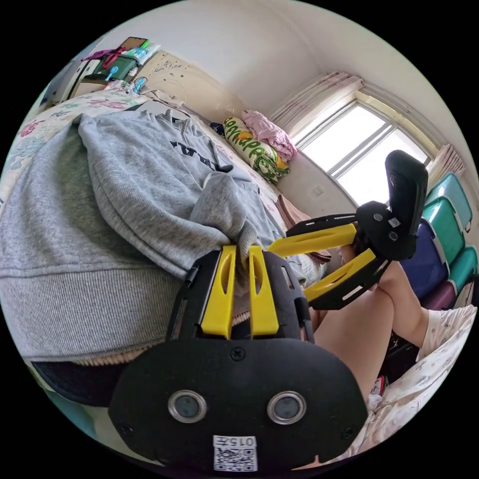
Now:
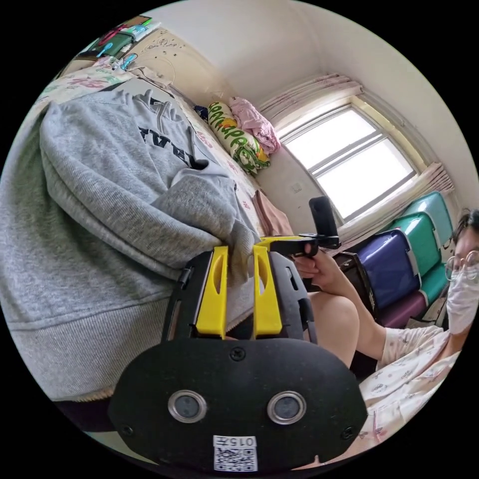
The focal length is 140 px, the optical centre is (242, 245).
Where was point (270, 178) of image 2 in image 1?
[291, 185]
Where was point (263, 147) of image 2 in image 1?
[281, 155]
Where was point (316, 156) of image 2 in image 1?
[333, 157]
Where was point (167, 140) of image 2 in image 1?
[194, 151]
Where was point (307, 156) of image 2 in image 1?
[324, 159]
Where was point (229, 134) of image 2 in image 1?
[246, 146]
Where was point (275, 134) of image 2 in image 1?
[290, 141]
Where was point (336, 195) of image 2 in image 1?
[357, 194]
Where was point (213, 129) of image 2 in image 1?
[231, 143]
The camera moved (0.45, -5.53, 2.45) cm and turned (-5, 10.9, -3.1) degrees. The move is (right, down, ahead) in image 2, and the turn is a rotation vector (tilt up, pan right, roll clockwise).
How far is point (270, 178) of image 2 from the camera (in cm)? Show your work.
Same point in image 1: (291, 185)
Lens distortion: too large to triangulate
Estimated depth ≈ 191.3 cm
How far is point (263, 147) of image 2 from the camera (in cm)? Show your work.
Same point in image 1: (281, 155)
Lens distortion: too large to triangulate
Estimated depth ≈ 162.7 cm
